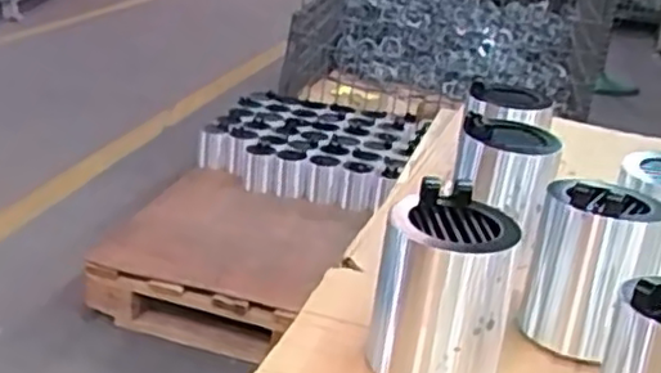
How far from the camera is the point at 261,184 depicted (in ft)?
7.92

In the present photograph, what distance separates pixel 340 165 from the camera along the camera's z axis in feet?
7.69

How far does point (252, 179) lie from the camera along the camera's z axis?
240.9 cm

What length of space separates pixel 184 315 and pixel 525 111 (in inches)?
47.37

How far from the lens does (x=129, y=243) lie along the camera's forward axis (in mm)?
1945

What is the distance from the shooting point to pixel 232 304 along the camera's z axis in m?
1.79

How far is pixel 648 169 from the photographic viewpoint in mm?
703

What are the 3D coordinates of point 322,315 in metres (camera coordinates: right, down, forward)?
(-0.006, 0.099, 0.628)

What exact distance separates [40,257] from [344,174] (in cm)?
85.9

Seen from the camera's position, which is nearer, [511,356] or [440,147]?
[511,356]

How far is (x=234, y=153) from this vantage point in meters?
2.44

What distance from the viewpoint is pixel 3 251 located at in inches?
82.73

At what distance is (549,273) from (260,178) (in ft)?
6.03

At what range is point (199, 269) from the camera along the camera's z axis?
189.3 cm

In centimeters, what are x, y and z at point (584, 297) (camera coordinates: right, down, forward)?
(18.3, 8.0, 59.2)

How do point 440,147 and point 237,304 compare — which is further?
point 237,304

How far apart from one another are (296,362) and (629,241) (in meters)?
0.25

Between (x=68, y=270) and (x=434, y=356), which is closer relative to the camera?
(x=434, y=356)

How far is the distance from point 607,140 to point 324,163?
1.29 meters

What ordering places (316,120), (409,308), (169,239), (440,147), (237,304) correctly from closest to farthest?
(409,308), (440,147), (237,304), (169,239), (316,120)

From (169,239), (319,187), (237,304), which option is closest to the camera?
(237,304)

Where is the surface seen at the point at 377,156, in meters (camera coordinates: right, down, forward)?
(0.137, -0.088, 2.387)

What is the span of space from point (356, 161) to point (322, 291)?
1705mm
